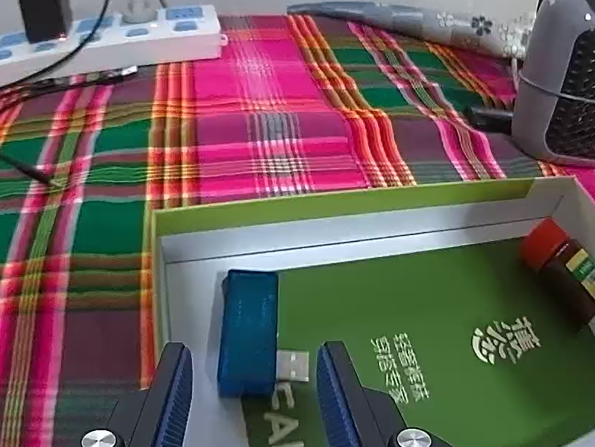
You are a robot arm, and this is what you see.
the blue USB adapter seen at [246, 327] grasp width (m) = 0.022
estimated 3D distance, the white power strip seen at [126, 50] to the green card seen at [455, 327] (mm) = 315
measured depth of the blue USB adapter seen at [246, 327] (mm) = 171
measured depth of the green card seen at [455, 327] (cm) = 18.8
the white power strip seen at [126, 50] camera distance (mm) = 338
